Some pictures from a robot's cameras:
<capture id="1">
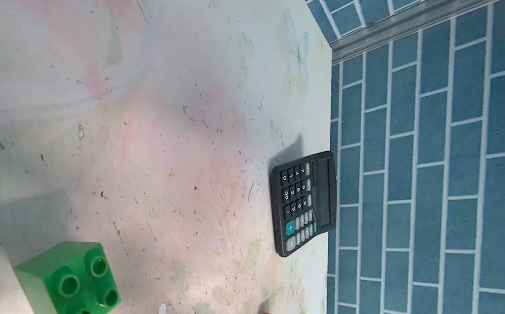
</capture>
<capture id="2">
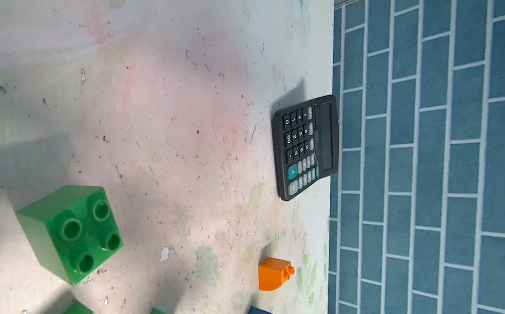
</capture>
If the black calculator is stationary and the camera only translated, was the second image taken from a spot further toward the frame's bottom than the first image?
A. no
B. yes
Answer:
B
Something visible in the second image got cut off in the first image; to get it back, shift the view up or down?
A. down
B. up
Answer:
A
